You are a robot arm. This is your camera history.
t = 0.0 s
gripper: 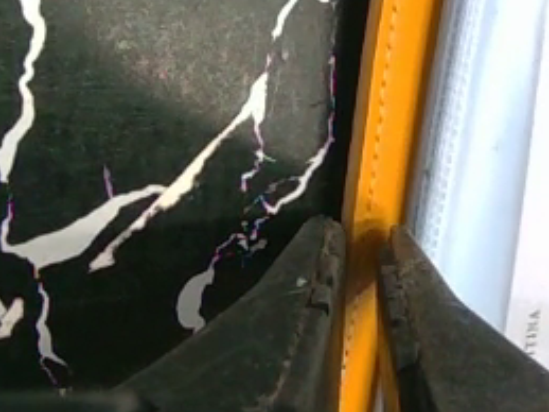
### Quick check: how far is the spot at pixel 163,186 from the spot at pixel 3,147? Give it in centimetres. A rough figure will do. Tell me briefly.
roughly 2 centimetres

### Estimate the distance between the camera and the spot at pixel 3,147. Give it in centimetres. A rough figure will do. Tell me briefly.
About 12 centimetres from the camera.

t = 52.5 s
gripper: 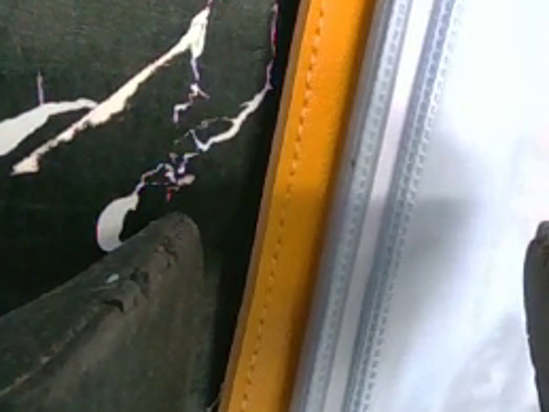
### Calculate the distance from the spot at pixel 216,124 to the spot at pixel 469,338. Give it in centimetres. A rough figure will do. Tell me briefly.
approx 6 centimetres

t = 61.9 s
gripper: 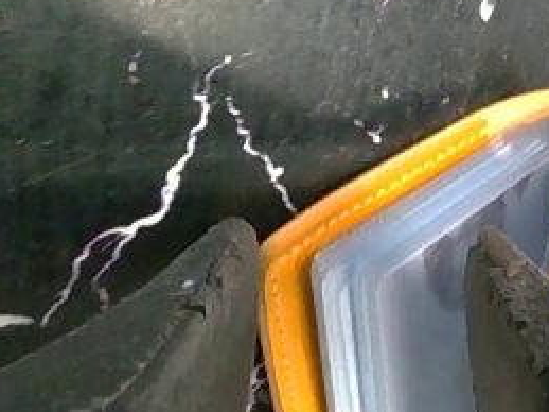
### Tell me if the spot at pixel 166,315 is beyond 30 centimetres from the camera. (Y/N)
N

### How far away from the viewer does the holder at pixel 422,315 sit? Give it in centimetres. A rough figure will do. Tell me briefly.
Close to 18 centimetres.

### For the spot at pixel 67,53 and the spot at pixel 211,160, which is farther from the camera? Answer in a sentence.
The spot at pixel 211,160 sits farther back.

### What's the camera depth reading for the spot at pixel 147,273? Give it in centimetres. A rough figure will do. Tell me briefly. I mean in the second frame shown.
Somewhere near 12 centimetres.

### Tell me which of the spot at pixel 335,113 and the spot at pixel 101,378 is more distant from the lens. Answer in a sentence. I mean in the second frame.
That would be the spot at pixel 335,113.

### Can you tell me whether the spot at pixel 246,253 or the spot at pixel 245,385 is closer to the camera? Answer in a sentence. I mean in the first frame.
The spot at pixel 245,385 is nearer the lens.

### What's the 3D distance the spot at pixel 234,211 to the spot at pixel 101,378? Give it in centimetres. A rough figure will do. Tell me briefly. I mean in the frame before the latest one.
~6 centimetres

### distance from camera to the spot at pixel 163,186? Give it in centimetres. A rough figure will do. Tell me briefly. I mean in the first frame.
Depth: 13 centimetres.

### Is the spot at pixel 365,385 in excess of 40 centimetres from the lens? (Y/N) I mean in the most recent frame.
N

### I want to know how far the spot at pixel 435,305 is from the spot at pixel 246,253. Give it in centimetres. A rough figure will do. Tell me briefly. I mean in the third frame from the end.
Roughly 5 centimetres.

